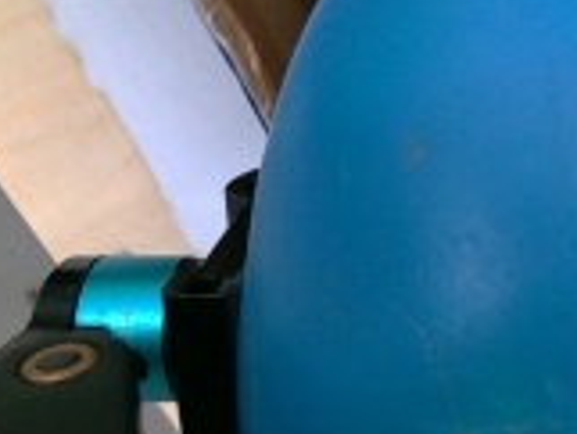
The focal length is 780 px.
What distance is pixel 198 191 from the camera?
39.4 cm

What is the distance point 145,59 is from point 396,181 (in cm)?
32.1

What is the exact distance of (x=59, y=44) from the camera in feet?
1.25

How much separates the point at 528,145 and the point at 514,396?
0.02 m

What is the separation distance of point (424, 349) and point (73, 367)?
3.4 cm

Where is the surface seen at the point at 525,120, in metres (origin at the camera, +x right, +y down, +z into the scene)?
(0.020, -0.008, 0.065)

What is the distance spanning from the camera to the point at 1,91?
39.6 cm

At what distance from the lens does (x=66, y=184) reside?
0.41 meters

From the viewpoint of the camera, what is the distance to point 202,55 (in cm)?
36.5

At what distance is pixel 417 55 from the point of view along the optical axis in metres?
0.07

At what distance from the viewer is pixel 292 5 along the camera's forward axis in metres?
0.24

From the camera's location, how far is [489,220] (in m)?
0.06

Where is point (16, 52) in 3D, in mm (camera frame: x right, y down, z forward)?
(-120, -76, 386)

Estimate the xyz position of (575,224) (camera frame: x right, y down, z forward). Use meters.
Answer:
(0.024, 0.001, 0.062)

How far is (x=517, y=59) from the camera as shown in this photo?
0.218 feet

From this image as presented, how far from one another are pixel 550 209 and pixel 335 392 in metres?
0.02
